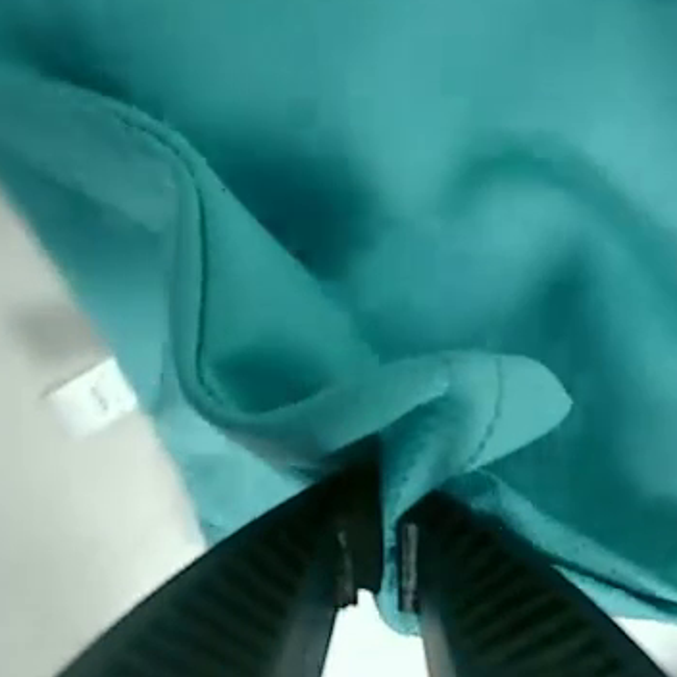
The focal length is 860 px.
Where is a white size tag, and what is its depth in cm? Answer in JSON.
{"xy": [95, 397], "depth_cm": 19.0}
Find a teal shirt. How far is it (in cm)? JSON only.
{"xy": [479, 195], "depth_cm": 16.3}
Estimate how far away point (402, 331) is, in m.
0.172
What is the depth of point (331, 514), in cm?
12.2
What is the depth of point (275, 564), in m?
0.109
